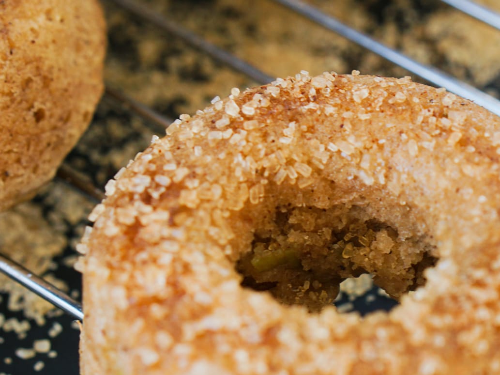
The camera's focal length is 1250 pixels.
Along the camera's viewing axis, the doughnut hole at (330,255) is 175 millimetres out.
Along the camera's viewing axis, the spot at (131,339) is 151 millimetres out.
Along the camera's viewing axis, the spot at (483,38) is 240 millimetres out.
Along the camera's viewing axis, the spot at (198,370) is 147 millimetres out.
Along the camera's viewing axis, the spot at (139,233) is 157 millimetres out.
Measured in 3D, the distance from the doughnut hole at (330,255) to the spot at (483,38) is 84 millimetres.
